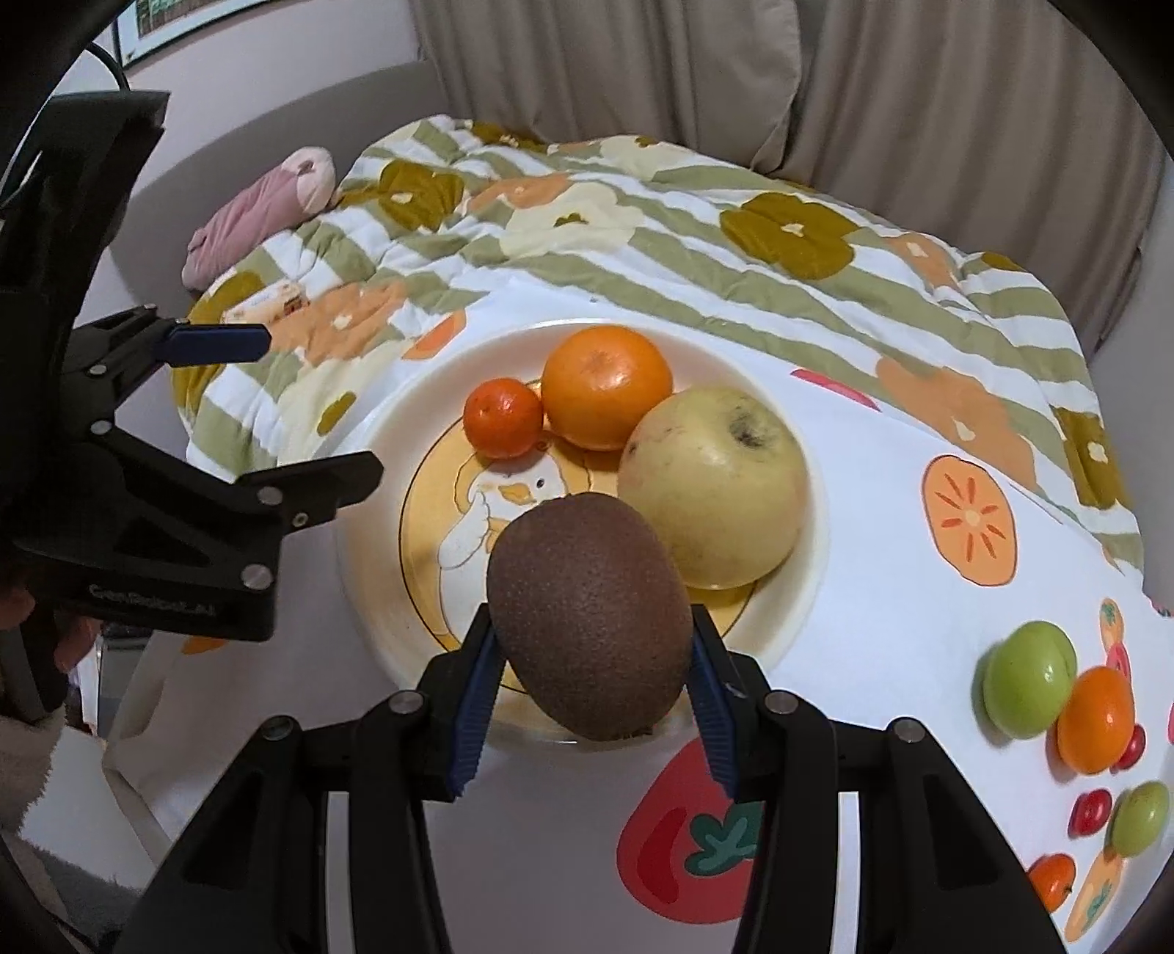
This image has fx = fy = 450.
### If the camera's axes are x right, y down, z forward, what are the coordinates of the yellow apple relative to the camera, in m?
(0.039, -0.004, 0.131)

### Could you estimate the x, y, z coordinates of the brown kiwi relative to the camera? I'd like them in m, and the axes are x right, y down, z forward.
(0.001, 0.024, 0.092)

### Can you work out the 3D position of the small mandarin relative to the camera? Please use x right, y down, z forward and give the numbers in m.
(-0.035, -0.036, 0.186)

